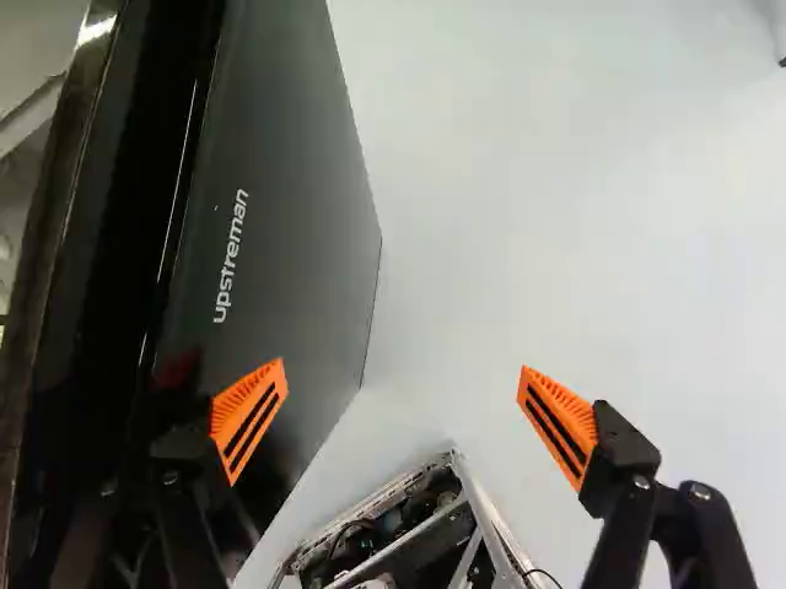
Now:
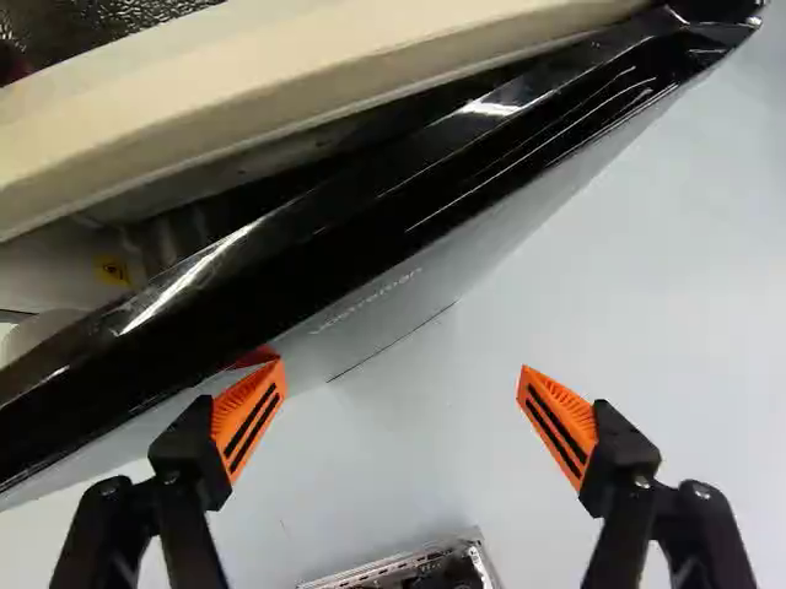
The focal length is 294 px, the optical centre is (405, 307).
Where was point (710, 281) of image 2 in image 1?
[630, 148]
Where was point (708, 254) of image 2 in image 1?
[622, 121]
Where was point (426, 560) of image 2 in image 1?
[412, 481]
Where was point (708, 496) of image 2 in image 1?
on the gripper
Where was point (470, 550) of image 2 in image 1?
[448, 460]
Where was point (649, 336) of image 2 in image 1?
[579, 220]
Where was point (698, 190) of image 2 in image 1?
[599, 58]
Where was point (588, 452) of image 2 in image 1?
on the gripper
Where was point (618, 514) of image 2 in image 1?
on the gripper
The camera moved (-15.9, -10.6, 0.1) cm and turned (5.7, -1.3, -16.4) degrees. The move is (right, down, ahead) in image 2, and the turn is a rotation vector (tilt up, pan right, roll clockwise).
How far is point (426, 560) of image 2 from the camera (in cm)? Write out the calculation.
Same point in image 1: (412, 481)
Lens distortion: small
With the camera's turn undone = (412, 481) rotated by (-5.7, 1.3, 16.4) degrees = (362, 518)
Disparity in x = 362 - 426 = -64 px
Pixels from centre = 362 - 405 = -43 px
Depth = (focal length * move right - pixels from centre * move ahead) / disparity = (294 * (-15.9) - (-43) * 0.1) / (-64) = (-4674.6 - (-4.3)) / (-64) = -4670.3 / (-64) = 73.0 cm
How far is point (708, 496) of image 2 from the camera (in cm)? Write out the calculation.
Same point in image 1: it moves with the camera, so can't triangulate
Estimated depth ~ 9.5 cm
